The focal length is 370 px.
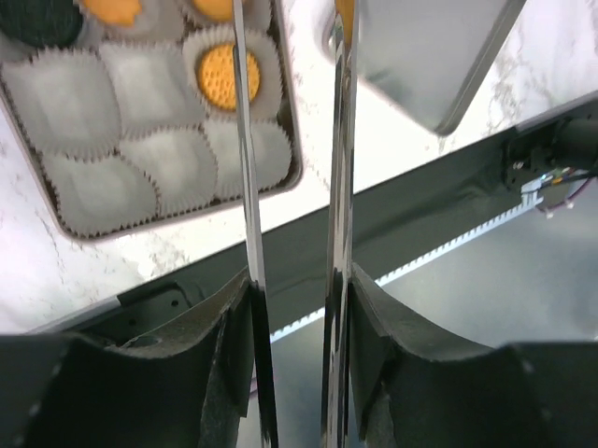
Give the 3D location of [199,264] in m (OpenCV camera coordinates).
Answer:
(-0.100, 0.037, 0.349)

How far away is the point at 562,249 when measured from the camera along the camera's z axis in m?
0.588

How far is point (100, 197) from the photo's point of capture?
28.7 centimetres

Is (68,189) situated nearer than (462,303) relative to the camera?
Yes

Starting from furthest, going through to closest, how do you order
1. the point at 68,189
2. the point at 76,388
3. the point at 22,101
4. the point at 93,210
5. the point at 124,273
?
1. the point at 124,273
2. the point at 93,210
3. the point at 68,189
4. the point at 22,101
5. the point at 76,388

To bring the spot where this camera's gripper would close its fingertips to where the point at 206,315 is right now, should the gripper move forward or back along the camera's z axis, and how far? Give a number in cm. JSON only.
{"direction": "back", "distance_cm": 5.8}

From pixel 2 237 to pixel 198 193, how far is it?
0.150m

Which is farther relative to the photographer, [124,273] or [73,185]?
[124,273]

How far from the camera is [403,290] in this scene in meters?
0.469

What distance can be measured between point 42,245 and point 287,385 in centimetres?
30.3

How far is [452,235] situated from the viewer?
469 millimetres

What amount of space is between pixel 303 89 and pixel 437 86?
15.5cm

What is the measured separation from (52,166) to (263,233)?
182mm

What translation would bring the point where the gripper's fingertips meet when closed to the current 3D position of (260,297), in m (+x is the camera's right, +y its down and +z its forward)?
(-0.014, 0.007, -0.021)

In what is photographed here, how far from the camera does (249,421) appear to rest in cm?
43.6

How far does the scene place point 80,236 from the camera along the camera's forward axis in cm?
25.8

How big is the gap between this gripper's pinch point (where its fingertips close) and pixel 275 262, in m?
0.232

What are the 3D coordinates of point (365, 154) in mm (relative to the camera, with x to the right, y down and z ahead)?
(64, -74, 380)

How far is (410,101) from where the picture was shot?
37.9cm

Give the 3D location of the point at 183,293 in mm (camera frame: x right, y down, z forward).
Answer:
(-115, 65, 348)

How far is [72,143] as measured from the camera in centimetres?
25.9

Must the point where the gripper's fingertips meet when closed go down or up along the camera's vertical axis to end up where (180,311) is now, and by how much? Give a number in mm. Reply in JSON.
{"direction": "down", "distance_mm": 62}

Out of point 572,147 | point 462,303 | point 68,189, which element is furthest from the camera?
point 462,303

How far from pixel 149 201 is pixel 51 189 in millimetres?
64

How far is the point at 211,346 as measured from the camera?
7.3 cm

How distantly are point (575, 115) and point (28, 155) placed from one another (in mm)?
589

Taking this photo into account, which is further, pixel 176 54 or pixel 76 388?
pixel 176 54
